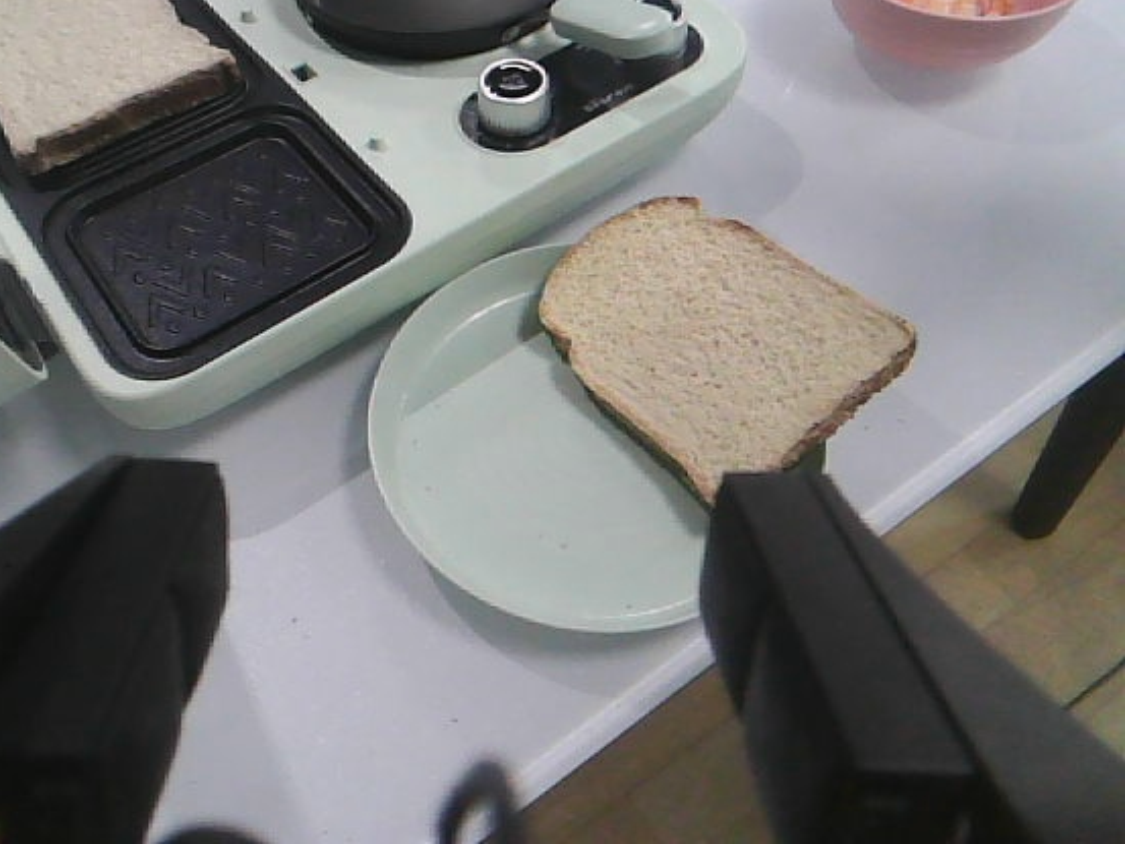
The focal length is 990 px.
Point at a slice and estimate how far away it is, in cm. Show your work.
Position in the image: (729, 354)
Opposite edges: (602, 224), (831, 434)
Apparent size = √((831 - 602)² + (434 - 224)²) = 311 px
Actual size ≈ 13.6 cm
Depth = focal length · actual size / apparent size = 990 · 13.6 / 311 = 43.3 cm
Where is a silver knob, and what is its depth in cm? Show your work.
Position in the image: (511, 82)
Opposite edges: (513, 57), (513, 135)
Apparent size = 135 - 57 = 78 px
Actual size ≈ 3.6 cm
Depth = focal length · actual size / apparent size = 990 · 3.6 / 78 = 45.7 cm
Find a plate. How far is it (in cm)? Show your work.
Position in the image: (511, 483)
Opposite edges: (433, 295), (611, 631)
Apparent size = √((611 - 433)² + (631 - 295)²) = 380 px
Actual size ≈ 16.2 cm
Depth = focal length · actual size / apparent size = 990 · 16.2 / 380 = 42.2 cm
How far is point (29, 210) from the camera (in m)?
0.44
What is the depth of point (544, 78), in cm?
44.7
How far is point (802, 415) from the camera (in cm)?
39.3
